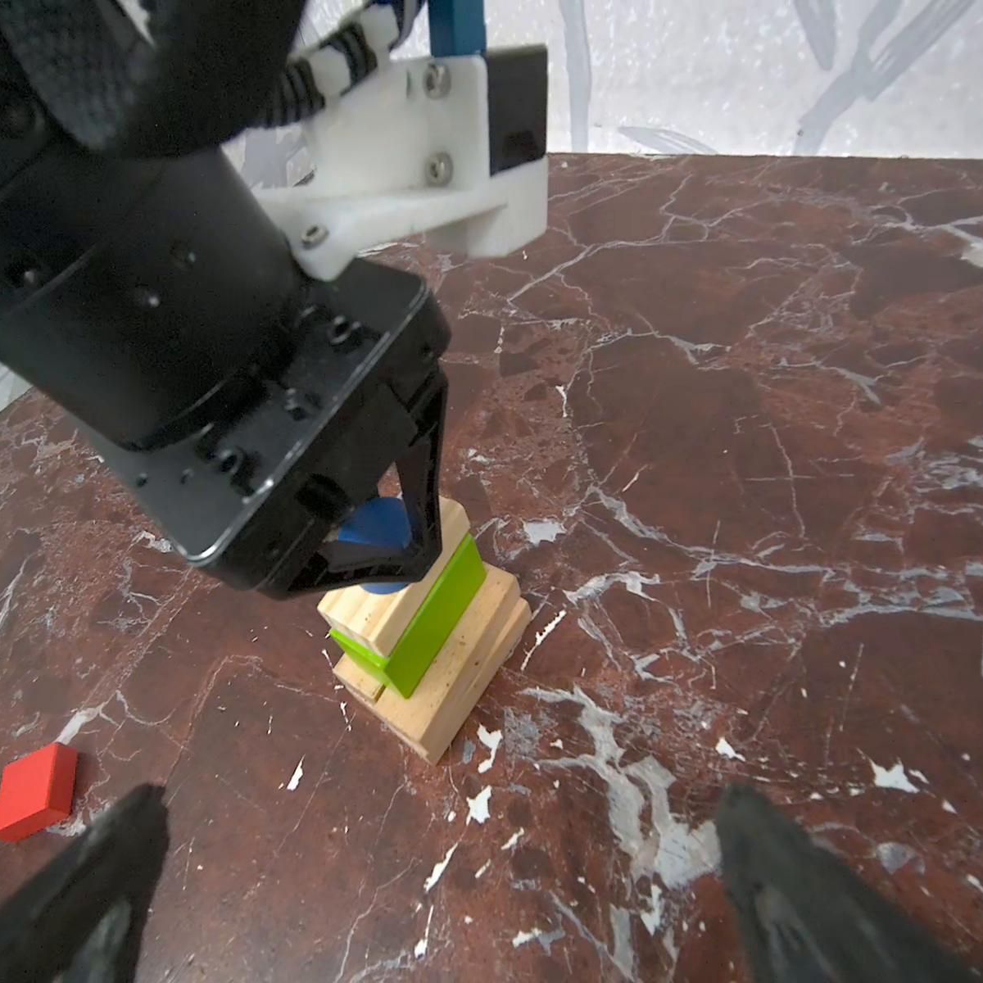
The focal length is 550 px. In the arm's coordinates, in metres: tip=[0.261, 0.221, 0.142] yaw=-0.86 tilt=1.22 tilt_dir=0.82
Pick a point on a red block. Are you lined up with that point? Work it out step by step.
Red block: at (36, 792)
Where the gripper would land, going straight down: (541, 923)
Error right in the picture ~ -0.227 m
Error up in the picture ~ 0.053 m
Picture right, in the arm's axes = (cos(yaw), sin(yaw)) = (cos(-0.86), sin(-0.86)) = (0.652, -0.758)
Picture up, in the arm's axes = (-sin(yaw), cos(yaw)) = (0.758, 0.652)
Move = error right * picture right + error up * picture up = -0.227 * (0.652, -0.758) + 0.053 * (0.758, 0.652) = (-0.108, 0.207) m
Goal = tip + move = (0.261, 0.221) + (-0.108, 0.207) = (0.153, 0.428) m
Length of the move = sqrt((-0.108)**2 + 0.207**2) = 0.233 m
Lined up (within 0.02 m)? 0.233 >= 0.02, so no
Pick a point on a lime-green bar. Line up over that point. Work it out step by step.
Lime-green bar: at (437, 616)
Where the gripper would land, going straight down: (541, 923)
Error right in the picture ~ -0.023 m
Error up in the picture ~ 0.088 m
Picture right, in the arm's axes = (cos(yaw), sin(yaw)) = (cos(-0.86), sin(-0.86)) = (0.652, -0.758)
Picture up, in the arm's axes = (-sin(yaw), cos(yaw)) = (0.758, 0.652)
Move = error right * picture right + error up * picture up = -0.023 * (0.652, -0.758) + 0.088 * (0.758, 0.652) = (0.052, 0.075) m
Goal = tip + move = (0.261, 0.221) + (0.052, 0.075) = (0.313, 0.296) m
Length of the move = sqrt(0.052**2 + 0.075**2) = 0.091 m
Lined up before the move (within 0.02 m)? 0.091 >= 0.02, so no
